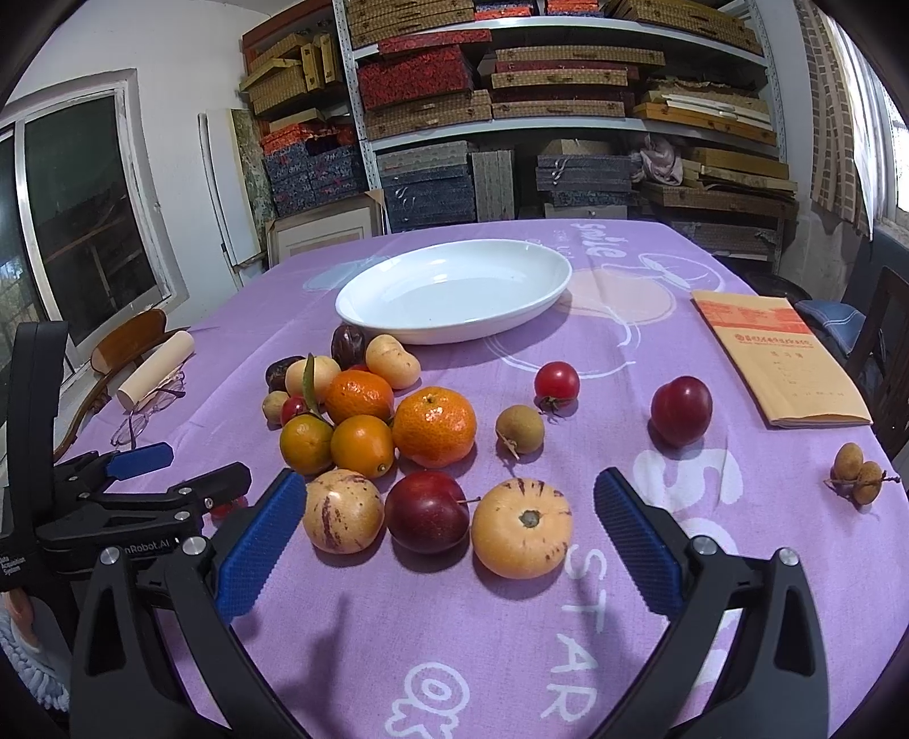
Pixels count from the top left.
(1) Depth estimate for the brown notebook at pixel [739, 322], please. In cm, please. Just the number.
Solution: 26.5
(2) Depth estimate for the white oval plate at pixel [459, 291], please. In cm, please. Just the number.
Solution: 39.8
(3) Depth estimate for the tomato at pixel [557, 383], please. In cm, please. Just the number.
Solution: 21.4
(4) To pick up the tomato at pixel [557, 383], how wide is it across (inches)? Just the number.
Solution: 1.2
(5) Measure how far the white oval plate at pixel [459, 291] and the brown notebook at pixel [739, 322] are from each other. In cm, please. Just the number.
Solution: 32.1
